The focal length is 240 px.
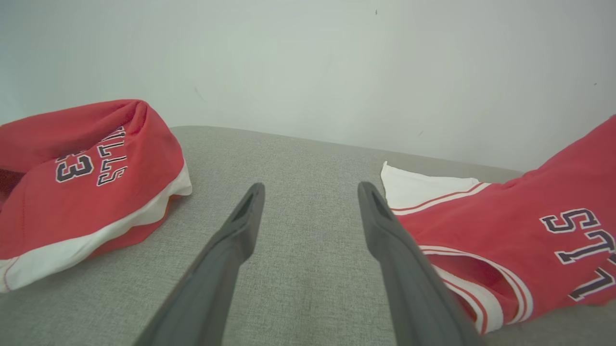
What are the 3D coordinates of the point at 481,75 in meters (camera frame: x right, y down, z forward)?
(0.408, -0.254, 0.532)

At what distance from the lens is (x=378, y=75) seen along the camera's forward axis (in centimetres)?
54.7

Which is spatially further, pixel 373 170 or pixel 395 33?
pixel 395 33

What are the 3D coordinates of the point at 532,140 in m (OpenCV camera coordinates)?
(0.598, -0.116, 0.598)

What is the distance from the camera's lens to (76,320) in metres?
0.159

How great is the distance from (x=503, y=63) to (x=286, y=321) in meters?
0.693

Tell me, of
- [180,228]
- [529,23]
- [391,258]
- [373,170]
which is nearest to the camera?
[391,258]

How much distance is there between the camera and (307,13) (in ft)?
1.627

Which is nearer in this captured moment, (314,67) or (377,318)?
(377,318)

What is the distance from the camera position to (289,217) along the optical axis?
0.833 ft

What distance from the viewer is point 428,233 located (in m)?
0.217

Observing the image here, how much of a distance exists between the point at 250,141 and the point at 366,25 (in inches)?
14.34

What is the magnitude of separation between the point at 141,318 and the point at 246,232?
6.00 inches

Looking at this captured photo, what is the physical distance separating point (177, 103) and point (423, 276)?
70.4 cm

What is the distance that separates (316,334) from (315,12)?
1.906 feet

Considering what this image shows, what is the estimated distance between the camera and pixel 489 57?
51.3cm

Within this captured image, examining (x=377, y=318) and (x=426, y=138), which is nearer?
(x=377, y=318)

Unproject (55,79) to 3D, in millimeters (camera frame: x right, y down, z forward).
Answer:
(-688, -287, 595)

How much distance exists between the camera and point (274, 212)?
259mm

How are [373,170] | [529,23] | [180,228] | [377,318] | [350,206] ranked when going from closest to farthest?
[377,318], [180,228], [350,206], [373,170], [529,23]

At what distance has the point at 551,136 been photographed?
1.930ft

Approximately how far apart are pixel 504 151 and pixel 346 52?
50.1 centimetres

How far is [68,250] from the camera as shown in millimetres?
165
